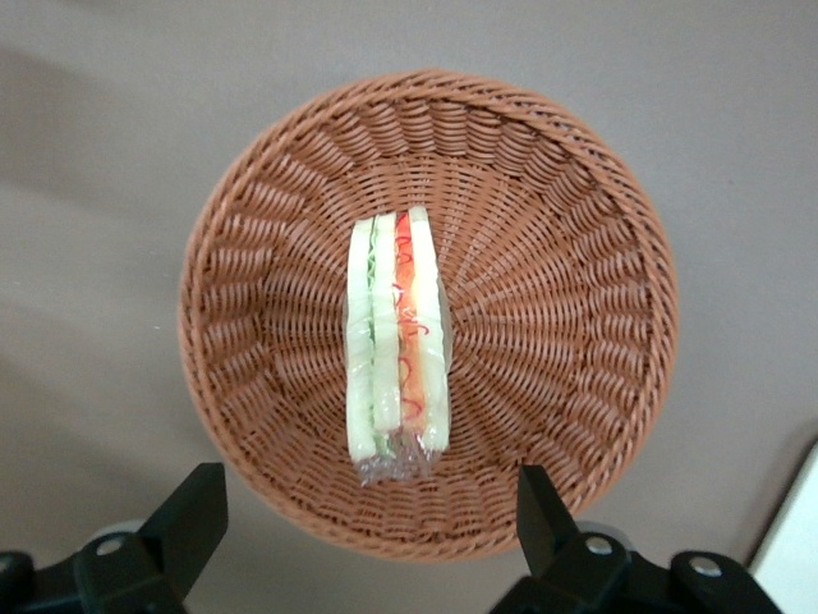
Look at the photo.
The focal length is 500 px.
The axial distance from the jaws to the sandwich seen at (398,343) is 8.2 centimetres.
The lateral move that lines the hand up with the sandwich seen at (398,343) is 0.6 centimetres right.
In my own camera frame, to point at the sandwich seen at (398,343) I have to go up.
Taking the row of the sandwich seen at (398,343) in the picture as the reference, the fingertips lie below it.
